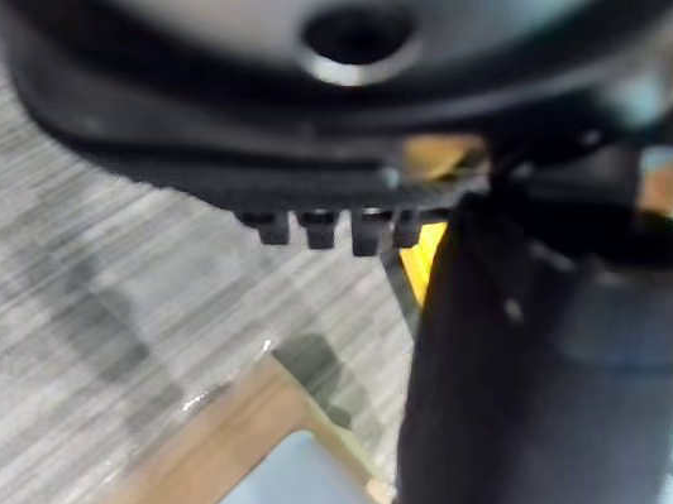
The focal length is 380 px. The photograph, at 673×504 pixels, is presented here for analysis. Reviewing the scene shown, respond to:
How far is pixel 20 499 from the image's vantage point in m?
0.650

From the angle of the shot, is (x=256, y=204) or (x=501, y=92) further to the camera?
(x=256, y=204)

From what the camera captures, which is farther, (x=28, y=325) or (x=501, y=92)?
(x=28, y=325)

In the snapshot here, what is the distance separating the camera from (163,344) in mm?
704

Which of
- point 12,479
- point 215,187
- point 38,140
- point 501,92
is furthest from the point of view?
point 12,479

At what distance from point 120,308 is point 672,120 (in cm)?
72.0

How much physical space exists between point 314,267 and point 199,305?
25.4 cm

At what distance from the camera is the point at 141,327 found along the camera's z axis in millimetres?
668

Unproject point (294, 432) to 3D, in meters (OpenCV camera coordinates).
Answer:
(-0.070, 0.298, 0.605)

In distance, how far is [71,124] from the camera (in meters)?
0.052

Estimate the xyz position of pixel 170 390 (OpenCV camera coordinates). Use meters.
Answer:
(-0.335, 0.281, 0.746)

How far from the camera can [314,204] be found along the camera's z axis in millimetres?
78

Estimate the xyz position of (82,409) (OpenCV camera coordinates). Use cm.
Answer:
(-45.2, 28.2, 65.9)

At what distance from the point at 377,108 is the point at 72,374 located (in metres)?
0.772

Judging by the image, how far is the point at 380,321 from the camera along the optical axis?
1.041 meters

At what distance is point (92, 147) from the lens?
0.185ft

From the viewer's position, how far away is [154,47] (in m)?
0.045

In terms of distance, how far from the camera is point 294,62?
4.5 centimetres

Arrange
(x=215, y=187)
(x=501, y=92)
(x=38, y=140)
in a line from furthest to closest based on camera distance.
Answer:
(x=38, y=140)
(x=215, y=187)
(x=501, y=92)

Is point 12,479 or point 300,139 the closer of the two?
point 300,139

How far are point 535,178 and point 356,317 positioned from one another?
946 millimetres

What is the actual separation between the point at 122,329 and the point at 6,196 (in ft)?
0.856

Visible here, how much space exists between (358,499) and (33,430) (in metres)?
0.563
